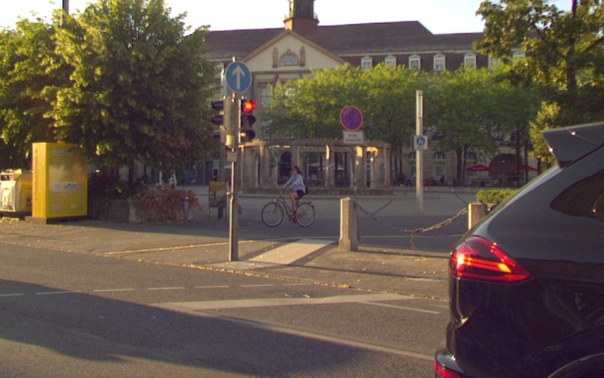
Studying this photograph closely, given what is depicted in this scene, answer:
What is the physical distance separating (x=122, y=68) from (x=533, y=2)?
11962 millimetres

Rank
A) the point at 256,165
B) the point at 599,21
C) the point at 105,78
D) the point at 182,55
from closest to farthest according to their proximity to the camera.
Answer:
the point at 599,21
the point at 105,78
the point at 182,55
the point at 256,165

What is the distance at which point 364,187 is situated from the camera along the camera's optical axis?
4192 centimetres

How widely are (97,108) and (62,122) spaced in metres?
1.37

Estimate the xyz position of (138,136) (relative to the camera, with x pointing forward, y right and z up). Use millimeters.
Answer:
(19479, -4996, 1546)

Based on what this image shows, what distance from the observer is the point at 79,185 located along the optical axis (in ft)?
67.2

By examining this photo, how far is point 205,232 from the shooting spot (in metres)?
17.9

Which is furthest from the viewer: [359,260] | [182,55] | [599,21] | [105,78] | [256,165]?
[256,165]

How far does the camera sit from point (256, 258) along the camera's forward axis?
13036 millimetres

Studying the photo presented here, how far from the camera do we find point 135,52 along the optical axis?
1817 cm

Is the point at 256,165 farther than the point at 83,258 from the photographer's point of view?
Yes

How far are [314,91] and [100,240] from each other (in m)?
49.1

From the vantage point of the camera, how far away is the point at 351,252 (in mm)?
13276

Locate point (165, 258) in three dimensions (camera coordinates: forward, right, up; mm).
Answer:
(13027, -2757, -1347)

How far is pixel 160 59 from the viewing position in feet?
60.9

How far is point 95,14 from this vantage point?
20402 millimetres

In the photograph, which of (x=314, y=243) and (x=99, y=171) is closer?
(x=314, y=243)

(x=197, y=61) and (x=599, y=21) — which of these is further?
(x=197, y=61)

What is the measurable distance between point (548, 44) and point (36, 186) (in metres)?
15.0

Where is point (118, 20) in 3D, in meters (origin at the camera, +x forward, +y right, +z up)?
(19.67, -5.73, 5.08)

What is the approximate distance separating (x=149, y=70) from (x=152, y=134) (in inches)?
77.0

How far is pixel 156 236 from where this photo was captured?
17056mm

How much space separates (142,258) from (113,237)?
433 cm
